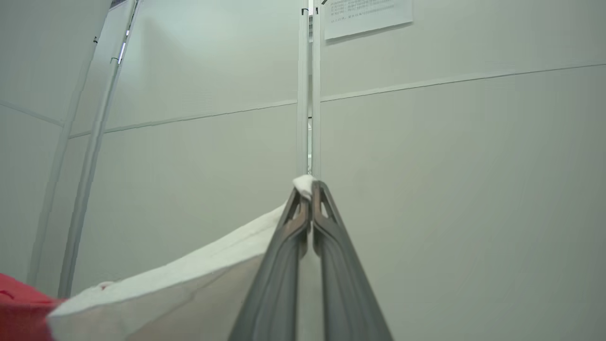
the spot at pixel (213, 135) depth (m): 0.78
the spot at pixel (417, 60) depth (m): 0.63
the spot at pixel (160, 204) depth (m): 0.79
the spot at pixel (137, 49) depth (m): 0.98
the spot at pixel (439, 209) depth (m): 0.56
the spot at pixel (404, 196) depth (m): 0.59
